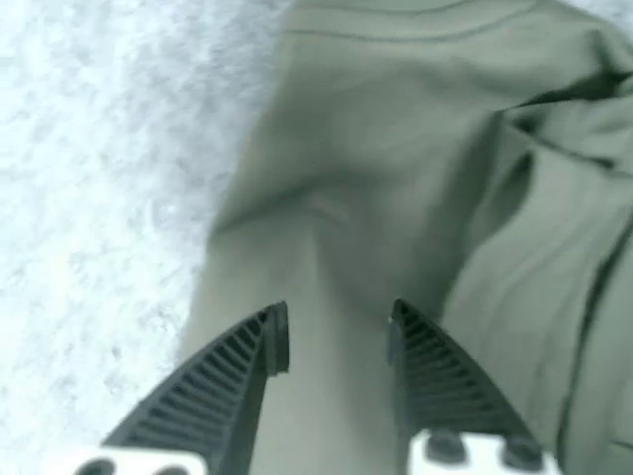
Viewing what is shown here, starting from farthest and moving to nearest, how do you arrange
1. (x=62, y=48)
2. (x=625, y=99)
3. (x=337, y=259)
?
(x=62, y=48)
(x=337, y=259)
(x=625, y=99)

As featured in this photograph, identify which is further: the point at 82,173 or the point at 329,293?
the point at 82,173

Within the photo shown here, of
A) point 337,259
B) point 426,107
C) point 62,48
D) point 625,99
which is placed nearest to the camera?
point 625,99

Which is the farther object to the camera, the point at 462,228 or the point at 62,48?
the point at 62,48

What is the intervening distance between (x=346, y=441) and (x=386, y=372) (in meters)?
0.032

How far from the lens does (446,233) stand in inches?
5.40

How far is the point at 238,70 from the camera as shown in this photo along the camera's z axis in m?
0.160

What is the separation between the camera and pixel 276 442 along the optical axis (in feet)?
0.580

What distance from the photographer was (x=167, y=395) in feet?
0.294

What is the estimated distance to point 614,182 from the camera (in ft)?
0.372

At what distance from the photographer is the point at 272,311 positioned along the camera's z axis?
12.0 centimetres

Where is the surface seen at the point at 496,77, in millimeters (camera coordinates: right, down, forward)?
(48, -42, 119)

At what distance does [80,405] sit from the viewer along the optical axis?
19.6 centimetres

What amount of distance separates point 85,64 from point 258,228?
0.097 meters

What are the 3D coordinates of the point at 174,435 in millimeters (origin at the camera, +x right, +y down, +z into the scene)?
(-25, 35, 80)

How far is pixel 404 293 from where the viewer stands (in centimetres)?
14.6

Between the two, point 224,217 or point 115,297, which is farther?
point 115,297

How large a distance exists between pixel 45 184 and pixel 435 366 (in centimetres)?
17.1

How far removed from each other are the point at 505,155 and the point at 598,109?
0.91 inches

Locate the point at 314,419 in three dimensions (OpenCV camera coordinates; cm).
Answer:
(-0.1, 6.9, 17.2)

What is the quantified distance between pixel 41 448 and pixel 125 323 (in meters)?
0.080

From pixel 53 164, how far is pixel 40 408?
0.110 meters

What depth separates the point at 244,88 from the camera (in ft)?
0.525
